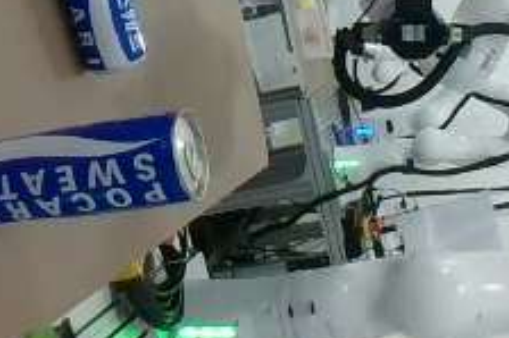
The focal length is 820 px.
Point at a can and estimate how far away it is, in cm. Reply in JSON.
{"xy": [126, 164], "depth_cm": 43.0}
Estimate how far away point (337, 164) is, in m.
2.915
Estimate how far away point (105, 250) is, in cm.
61.8
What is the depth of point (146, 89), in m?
0.778
